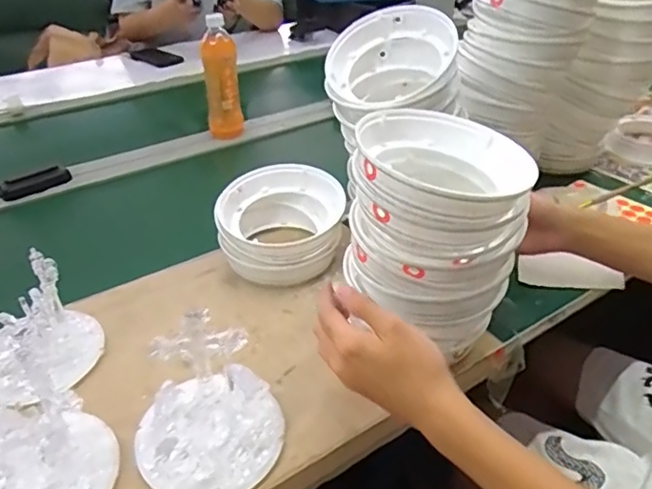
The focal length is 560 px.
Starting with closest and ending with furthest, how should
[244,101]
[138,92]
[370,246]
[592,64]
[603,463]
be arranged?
[370,246]
[603,463]
[592,64]
[138,92]
[244,101]

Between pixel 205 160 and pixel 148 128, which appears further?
pixel 148 128

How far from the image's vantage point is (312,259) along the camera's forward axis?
684 millimetres

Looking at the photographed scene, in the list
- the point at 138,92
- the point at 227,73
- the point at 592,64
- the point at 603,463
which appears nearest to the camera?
the point at 603,463

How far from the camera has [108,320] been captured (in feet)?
2.117

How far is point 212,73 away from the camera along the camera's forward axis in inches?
37.36

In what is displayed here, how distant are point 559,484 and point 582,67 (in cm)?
57.5

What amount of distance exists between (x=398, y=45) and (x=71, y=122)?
2.714 ft

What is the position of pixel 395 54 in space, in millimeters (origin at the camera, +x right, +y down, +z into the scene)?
(90, -246, 726)

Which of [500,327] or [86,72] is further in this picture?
[86,72]

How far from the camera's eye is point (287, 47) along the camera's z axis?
5.203 feet

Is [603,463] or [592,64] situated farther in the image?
[592,64]

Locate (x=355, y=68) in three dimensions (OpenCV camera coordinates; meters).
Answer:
(0.038, -0.228, 0.722)

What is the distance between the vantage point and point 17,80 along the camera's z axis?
1406 millimetres

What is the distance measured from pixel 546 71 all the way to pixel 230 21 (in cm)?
104.7

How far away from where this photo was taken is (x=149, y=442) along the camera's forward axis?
495mm

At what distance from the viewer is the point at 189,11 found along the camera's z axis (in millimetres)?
1393

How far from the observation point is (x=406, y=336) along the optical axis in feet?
1.425

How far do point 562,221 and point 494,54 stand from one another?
0.258 metres

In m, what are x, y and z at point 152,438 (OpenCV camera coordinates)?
(-0.153, 0.172, 0.492)

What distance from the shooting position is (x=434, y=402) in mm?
398

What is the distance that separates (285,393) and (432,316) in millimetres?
166

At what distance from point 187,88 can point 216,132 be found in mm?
311
